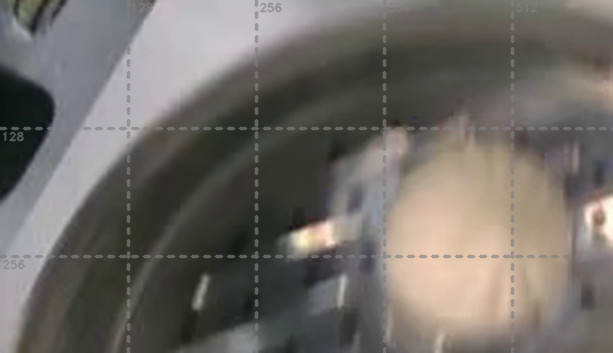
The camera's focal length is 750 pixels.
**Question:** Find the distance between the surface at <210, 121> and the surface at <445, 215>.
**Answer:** roughly 3.3 inches

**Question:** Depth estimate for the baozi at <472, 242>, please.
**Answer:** 10.0 inches or so.

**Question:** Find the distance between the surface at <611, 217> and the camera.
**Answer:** It's roughly 11.9 inches from the lens.

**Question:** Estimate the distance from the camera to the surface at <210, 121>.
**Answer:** Roughly 10.4 inches from the viewpoint.

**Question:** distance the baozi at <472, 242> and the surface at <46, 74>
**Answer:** Straight line: 35.9 inches.

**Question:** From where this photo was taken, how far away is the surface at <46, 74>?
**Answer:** 42.1 inches.

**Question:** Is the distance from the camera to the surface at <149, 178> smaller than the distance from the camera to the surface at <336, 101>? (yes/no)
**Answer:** yes

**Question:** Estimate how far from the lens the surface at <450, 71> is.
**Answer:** Estimated at 11.6 inches.

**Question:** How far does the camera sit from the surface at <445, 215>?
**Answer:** The surface at <445, 215> sits about 10.2 inches away.

